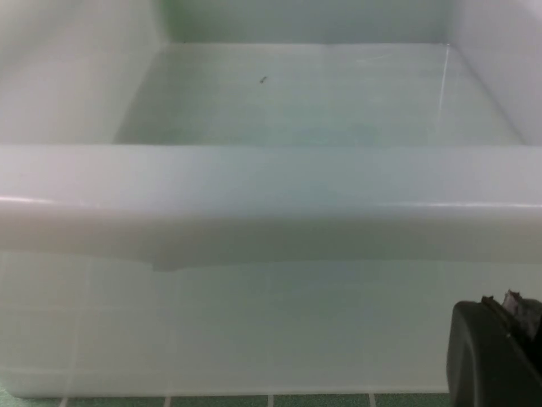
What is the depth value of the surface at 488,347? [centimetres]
9.3 centimetres
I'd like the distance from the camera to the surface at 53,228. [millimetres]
134 millimetres
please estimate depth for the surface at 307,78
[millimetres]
534 millimetres
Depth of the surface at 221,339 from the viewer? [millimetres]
200 millimetres
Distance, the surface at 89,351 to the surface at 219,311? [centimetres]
6.5 centimetres
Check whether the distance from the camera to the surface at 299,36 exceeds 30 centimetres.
yes
